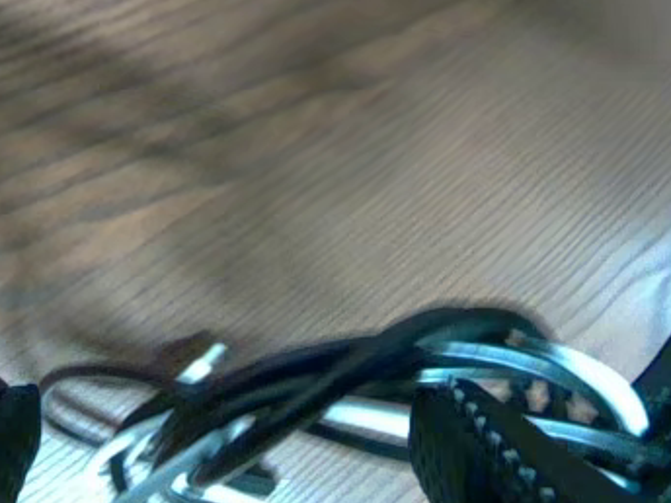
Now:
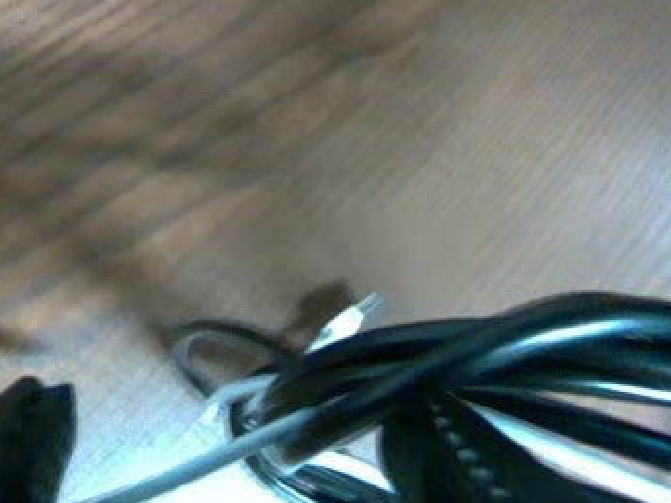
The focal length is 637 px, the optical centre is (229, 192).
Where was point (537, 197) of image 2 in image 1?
[471, 239]
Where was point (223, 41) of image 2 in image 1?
[219, 56]
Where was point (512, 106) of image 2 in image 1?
[462, 156]
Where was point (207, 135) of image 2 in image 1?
[192, 135]
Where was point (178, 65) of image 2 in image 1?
[177, 70]
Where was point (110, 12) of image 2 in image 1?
[125, 14]
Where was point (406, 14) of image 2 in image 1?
[383, 61]
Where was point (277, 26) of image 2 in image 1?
[269, 51]
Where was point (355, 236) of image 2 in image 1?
[307, 245]
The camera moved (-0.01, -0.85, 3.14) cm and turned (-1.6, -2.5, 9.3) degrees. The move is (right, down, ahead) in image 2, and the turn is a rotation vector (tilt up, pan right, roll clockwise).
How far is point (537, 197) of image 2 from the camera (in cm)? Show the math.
Same point in image 1: (471, 239)
Lens distortion: small
Without the rotation = (471, 239) rotated by (1.6, 2.5, -9.3) degrees = (506, 179)
Parallax in x = 506 − 537 = -31 px
Pixels from centre = 506 − 229 = 277 px
Depth = (focal length × move right − pixels from centre × move ahead) / parallax = (637 × (-0.01) − 277 × 3.14) / (-31) = (-6.37 − 869.78) / (-31) = -876.15 / (-31) = 28.3 cm
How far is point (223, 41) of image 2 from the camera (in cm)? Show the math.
Same point in image 1: (219, 56)
Lens distortion: small
Without the rotation = (219, 56) rotated by (1.6, 2.5, -9.3) degrees = (223, 39)
Parallax in y = 39 − 41 = -2 px, too small to triangulate
Estimated depth ≈ 24.7 cm
